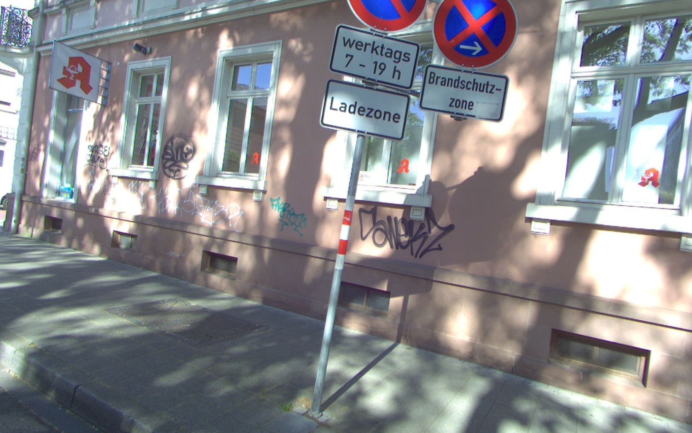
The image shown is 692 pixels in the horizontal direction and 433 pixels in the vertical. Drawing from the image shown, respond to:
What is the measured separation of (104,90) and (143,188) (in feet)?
8.07

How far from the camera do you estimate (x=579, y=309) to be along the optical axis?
371 cm

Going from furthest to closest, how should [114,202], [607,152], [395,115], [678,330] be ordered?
[114,202] > [607,152] > [678,330] > [395,115]

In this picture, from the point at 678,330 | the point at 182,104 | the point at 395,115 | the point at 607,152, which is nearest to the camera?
the point at 395,115

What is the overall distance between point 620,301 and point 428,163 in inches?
90.8

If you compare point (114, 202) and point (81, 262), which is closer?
point (81, 262)

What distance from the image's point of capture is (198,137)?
22.2 feet

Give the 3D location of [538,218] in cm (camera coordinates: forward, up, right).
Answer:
(400, -2, 190)

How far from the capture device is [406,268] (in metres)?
4.60

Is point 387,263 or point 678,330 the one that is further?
point 387,263

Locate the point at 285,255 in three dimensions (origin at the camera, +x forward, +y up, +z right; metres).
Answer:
(5.55, -0.52, -0.81)

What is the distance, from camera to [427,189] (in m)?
4.71

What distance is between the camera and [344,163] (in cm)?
534

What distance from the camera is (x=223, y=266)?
21.0 ft

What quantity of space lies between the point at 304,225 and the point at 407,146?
279 cm

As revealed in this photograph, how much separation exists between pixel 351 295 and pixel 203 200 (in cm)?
291

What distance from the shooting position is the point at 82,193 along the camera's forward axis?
8.54m

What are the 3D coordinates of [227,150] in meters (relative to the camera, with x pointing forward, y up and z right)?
(6.83, 1.05, -1.95)

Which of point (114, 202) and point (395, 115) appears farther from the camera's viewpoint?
point (114, 202)

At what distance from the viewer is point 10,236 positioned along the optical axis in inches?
377

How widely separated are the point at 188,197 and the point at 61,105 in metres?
5.18

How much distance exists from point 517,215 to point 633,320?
52.5 inches

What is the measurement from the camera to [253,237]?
5.91 meters
